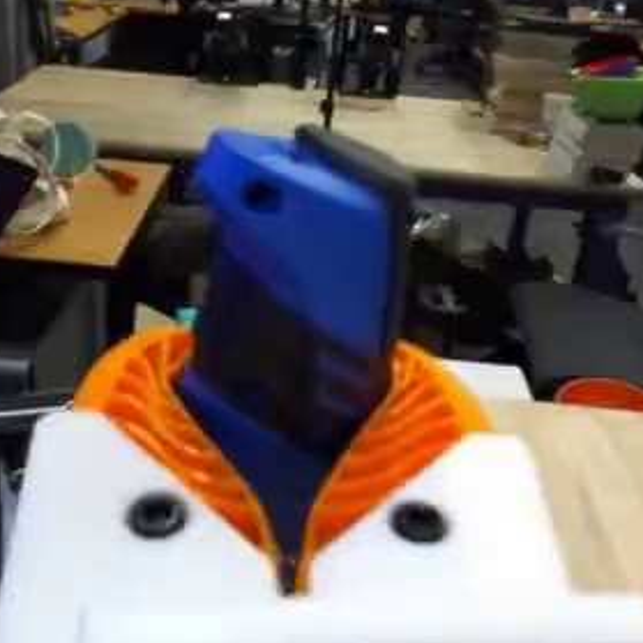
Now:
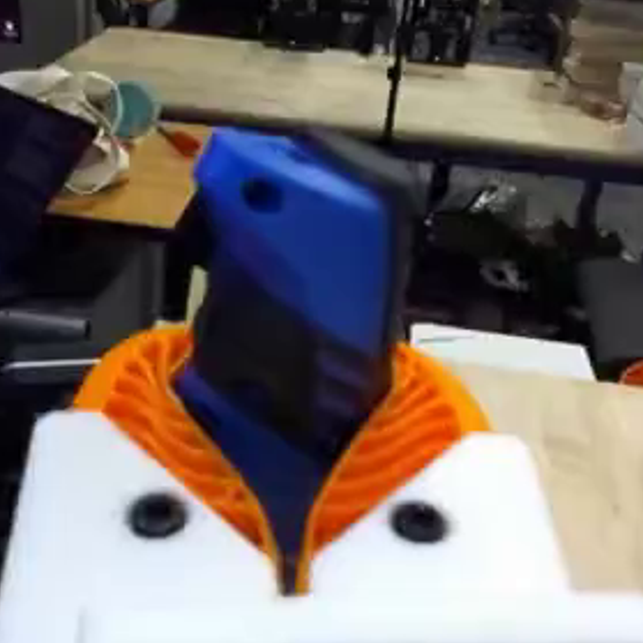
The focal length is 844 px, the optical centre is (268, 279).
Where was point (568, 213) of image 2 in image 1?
[499, 238]
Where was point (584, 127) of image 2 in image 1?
[511, 155]
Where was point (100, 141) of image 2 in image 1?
[39, 181]
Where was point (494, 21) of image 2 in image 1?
[420, 54]
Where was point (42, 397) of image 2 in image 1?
[8, 443]
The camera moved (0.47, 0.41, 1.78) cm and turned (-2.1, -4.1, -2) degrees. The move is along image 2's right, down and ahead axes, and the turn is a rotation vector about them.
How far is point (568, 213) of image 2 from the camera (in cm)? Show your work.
Same point in image 1: (499, 238)
Lens distortion: small
Corrected for the turn = (499, 238) rotated by (2.1, 4.1, 2) degrees = (568, 215)
Shift in y = 215 - 213 = 2 px, too small to triangulate
Depth by eye: about 256.3 cm
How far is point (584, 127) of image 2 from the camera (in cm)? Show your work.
Same point in image 1: (511, 155)
Lens distortion: small
Corrected for the turn = (511, 155) rotated by (2.1, 4.1, 2) degrees = (584, 130)
Shift in y = 130 - 127 = 3 px, too small to triangulate
Depth by eye: about 189.9 cm
